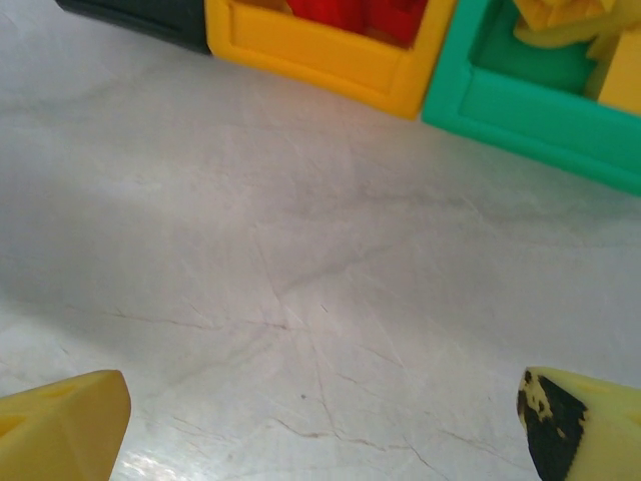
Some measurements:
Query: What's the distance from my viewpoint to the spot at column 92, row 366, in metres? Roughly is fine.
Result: 0.22m
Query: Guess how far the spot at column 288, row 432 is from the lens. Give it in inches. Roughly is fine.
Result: 8in
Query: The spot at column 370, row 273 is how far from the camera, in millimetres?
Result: 202mm
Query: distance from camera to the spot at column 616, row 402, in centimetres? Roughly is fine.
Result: 7cm
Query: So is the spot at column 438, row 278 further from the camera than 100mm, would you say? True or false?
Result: true
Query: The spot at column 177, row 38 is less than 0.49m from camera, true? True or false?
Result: true
